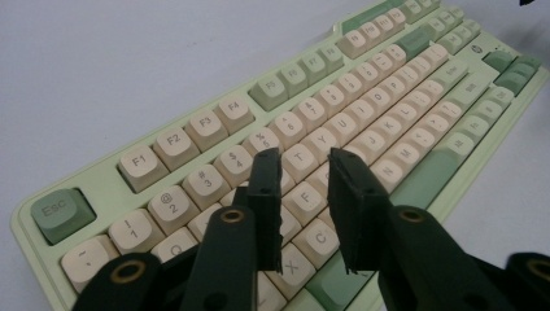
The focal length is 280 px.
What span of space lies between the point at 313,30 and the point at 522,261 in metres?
0.26

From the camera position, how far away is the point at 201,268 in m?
0.06

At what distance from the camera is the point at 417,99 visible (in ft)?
0.63

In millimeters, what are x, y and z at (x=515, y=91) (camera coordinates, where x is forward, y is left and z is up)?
(215, -185, 50)

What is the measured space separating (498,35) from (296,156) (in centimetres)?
30.6

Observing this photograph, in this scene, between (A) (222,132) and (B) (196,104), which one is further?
(B) (196,104)

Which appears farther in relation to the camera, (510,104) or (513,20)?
(513,20)

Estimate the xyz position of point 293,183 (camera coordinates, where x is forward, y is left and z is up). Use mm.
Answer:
(148, -10, -14)

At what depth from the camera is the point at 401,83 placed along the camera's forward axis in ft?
0.65

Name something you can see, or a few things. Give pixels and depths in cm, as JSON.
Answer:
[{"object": "keyboard", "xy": [391, 84], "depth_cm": 19.5}]

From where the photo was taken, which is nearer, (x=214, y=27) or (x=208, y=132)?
(x=208, y=132)

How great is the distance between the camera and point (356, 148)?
6.40 inches

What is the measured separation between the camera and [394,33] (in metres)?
0.23

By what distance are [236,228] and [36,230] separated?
10.8 centimetres

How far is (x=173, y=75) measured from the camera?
0.727 ft

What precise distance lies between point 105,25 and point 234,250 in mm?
271

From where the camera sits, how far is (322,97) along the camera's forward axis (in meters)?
0.18

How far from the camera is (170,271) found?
6.7cm
